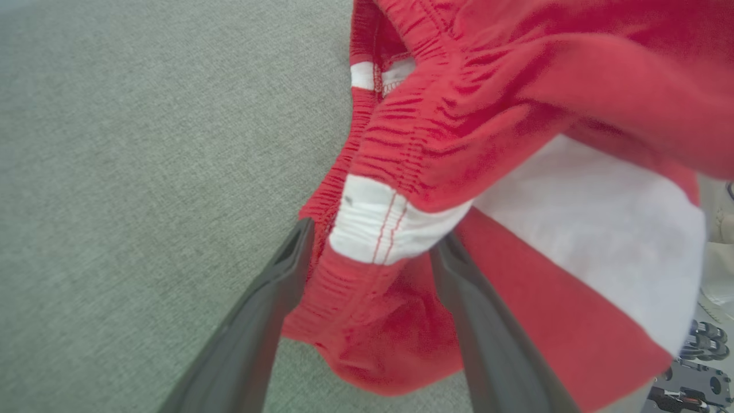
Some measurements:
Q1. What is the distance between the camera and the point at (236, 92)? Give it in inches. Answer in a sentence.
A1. In camera coordinates, the point at (236, 92) has a depth of 5.8 inches.

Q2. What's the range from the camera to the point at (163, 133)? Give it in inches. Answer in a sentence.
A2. The distance between the lens and the point at (163, 133) is 5.2 inches.

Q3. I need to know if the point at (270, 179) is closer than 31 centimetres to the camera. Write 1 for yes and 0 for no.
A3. 1

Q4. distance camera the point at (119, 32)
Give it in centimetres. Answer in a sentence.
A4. Along the camera's viewing axis, the point at (119, 32) is 15.4 centimetres out.

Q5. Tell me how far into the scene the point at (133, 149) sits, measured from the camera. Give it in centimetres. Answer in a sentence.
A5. The distance between the lens and the point at (133, 149) is 12.6 centimetres.

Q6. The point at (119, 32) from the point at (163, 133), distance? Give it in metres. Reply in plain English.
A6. Straight-line distance, the point at (119, 32) to the point at (163, 133): 0.087 metres.

